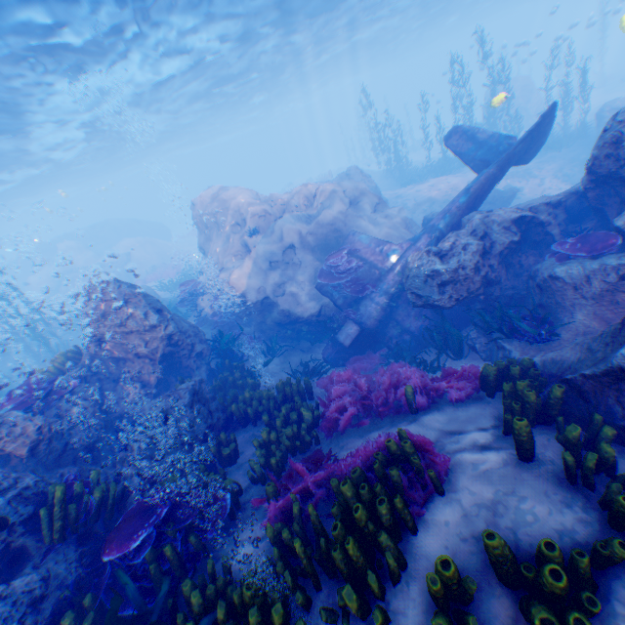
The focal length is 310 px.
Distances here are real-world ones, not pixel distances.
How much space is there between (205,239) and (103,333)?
33.3 ft

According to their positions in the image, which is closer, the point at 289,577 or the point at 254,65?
the point at 289,577

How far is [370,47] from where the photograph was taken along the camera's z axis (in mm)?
36688

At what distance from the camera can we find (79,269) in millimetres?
33812

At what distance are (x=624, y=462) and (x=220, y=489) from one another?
540 centimetres

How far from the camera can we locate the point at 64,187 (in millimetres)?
46594

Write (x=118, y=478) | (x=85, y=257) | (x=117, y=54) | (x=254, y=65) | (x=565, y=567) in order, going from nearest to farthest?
1. (x=565, y=567)
2. (x=118, y=478)
3. (x=117, y=54)
4. (x=254, y=65)
5. (x=85, y=257)

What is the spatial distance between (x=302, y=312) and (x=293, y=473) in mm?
7126

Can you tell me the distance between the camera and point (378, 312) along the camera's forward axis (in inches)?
401

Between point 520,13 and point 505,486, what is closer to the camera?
point 505,486

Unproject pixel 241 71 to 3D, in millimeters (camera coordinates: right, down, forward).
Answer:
(-5944, -20209, 26234)

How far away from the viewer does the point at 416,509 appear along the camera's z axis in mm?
3754

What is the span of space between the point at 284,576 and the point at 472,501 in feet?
7.63

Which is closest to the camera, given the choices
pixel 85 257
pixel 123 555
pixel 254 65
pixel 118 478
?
pixel 123 555

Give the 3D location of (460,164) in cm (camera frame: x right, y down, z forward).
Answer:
(1175, -1175, 2483)

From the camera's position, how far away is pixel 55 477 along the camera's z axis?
18.5 feet

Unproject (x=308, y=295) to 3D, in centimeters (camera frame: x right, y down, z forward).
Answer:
(-17, -65, 1187)

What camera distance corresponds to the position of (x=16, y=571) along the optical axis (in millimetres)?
4176

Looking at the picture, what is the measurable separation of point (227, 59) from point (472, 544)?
28.8 meters

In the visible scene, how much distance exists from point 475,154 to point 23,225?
96.8 meters

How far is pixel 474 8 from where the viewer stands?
38562 millimetres

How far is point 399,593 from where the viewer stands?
3191 millimetres

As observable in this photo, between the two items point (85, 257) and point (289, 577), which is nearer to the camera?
point (289, 577)
